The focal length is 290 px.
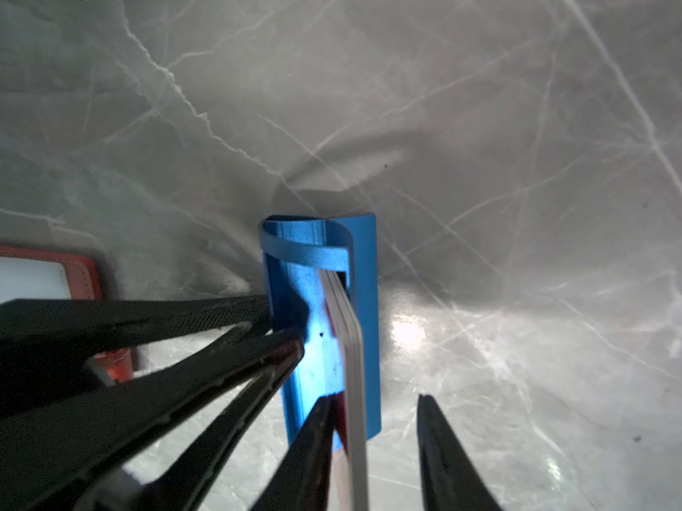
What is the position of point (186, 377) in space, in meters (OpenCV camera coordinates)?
(-0.044, 0.033, 0.091)

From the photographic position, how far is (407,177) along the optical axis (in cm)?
10.8

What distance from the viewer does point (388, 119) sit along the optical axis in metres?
0.10

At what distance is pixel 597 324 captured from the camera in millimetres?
108

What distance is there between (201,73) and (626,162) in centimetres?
15.9

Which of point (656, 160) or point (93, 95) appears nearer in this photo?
point (656, 160)

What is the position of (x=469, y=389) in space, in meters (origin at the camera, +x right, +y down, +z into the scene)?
(0.061, 0.059, 0.130)

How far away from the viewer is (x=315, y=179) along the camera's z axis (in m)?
0.12

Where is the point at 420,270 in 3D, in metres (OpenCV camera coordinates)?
(0.034, 0.006, 0.118)

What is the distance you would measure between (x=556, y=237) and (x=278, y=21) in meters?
0.13

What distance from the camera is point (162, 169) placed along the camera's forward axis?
5.10 inches

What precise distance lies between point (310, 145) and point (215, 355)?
0.253ft

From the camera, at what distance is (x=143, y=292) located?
152mm

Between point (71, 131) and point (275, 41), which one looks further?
point (71, 131)

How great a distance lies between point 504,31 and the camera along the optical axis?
0.285ft

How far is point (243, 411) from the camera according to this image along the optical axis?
0.361 ft

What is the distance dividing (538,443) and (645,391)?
5.1 centimetres

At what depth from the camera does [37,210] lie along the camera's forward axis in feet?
0.49

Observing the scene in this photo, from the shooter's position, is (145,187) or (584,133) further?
(145,187)

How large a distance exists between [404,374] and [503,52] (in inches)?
5.04

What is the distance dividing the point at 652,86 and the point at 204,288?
190 millimetres
